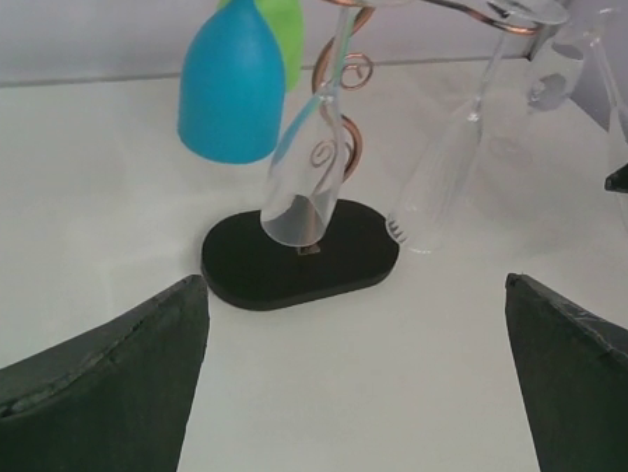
Input: At what distance from the camera does the surface at (270, 105) appear?
Output: 40.4 centimetres
Input: What depth does the camera see the surface at (216, 331) at?
Output: 52.3 centimetres
Input: Work out which of the surface at (13, 60) and the surface at (111, 230) is closer to the camera.
Output: the surface at (111, 230)
Input: how far between the surface at (488, 122) and the surface at (385, 405)
Output: 53.8 centimetres
